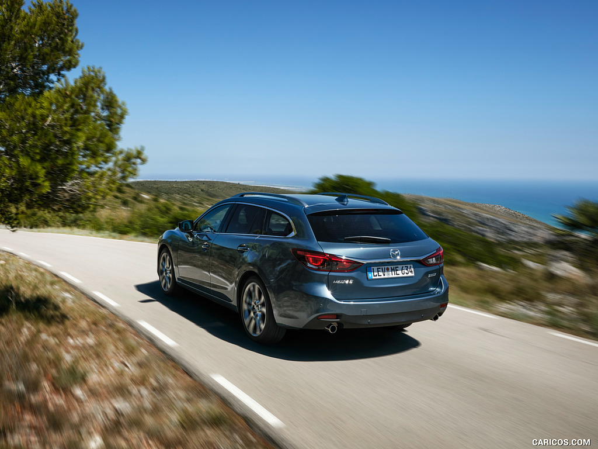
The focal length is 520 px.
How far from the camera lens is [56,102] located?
5633mm

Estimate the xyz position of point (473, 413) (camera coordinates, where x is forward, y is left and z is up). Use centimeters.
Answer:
(405, -136, -147)

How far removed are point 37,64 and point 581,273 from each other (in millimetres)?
9794

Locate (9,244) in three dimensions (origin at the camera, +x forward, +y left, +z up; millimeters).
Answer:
(16219, 9021, -610)

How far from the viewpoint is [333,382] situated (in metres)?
4.70

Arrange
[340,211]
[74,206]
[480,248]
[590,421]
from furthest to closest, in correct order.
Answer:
[480,248] → [74,206] → [340,211] → [590,421]

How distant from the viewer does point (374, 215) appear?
5.77 metres

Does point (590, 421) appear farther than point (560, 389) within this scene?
No

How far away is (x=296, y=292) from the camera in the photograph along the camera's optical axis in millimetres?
5211

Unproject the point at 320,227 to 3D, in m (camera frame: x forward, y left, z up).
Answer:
(5.40, -0.23, -0.03)

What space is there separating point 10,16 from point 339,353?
5.34 m

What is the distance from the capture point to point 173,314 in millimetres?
7113

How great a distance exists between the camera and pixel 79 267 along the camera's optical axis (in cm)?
1112

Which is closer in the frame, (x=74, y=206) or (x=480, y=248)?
(x=74, y=206)

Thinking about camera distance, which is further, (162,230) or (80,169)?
(162,230)

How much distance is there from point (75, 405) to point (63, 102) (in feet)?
11.3

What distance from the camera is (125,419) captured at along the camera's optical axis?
3635 millimetres

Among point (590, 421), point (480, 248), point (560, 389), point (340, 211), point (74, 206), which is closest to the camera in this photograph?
point (590, 421)

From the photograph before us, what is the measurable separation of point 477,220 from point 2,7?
60.7 meters

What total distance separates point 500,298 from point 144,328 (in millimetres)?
6076

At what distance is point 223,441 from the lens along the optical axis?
342cm

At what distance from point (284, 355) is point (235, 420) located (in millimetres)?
1687

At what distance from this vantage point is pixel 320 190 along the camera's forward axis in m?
16.3
